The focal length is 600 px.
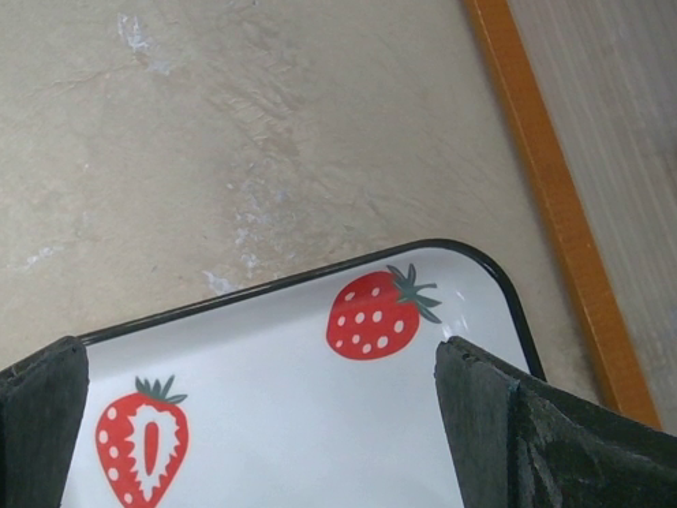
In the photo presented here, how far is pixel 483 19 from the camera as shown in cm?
34.1

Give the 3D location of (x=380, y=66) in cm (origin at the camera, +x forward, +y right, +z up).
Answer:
(34.9, 2.2, 10.6)

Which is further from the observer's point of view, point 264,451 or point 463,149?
point 463,149

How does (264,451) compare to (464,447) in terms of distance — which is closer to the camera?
(464,447)

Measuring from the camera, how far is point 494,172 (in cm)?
35.0

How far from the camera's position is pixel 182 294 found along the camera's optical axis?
30.3cm

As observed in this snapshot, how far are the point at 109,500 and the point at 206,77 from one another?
23.0 cm

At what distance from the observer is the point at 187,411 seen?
289 millimetres

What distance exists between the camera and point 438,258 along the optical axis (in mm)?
319

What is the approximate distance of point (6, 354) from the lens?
0.920 feet

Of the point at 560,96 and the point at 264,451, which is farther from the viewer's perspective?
the point at 560,96

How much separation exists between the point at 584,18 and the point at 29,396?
37.6 cm

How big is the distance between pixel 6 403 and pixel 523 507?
0.091m

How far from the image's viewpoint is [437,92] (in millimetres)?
353

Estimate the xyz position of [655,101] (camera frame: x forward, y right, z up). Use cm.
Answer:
(37.4, 18.3, 8.8)

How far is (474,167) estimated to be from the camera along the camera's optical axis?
1.141 feet

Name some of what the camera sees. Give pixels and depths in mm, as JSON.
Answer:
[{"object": "strawberry tray", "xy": [292, 306], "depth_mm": 307}]

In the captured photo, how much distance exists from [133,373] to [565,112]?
0.281 m
